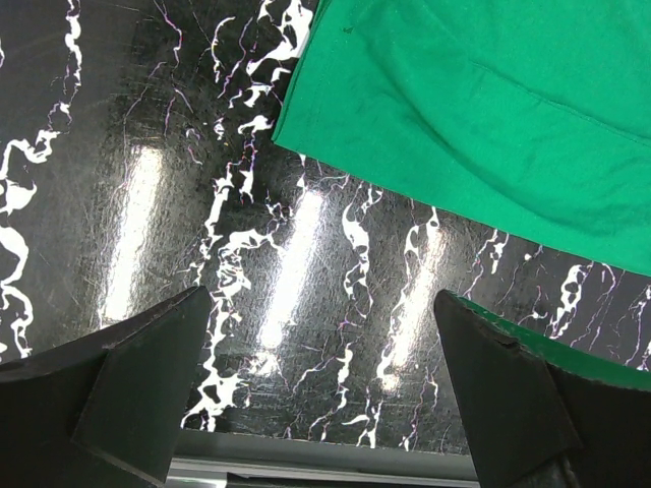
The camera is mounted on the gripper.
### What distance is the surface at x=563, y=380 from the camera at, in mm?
Around 72 mm.

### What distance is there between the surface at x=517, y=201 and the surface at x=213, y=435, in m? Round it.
About 0.30 m.

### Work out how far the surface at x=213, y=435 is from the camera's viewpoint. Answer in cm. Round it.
31 cm or so.

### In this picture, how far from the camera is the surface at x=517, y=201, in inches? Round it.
The depth is 13 in.

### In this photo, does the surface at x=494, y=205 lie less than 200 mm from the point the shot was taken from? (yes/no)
no

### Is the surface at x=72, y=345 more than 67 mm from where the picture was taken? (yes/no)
yes

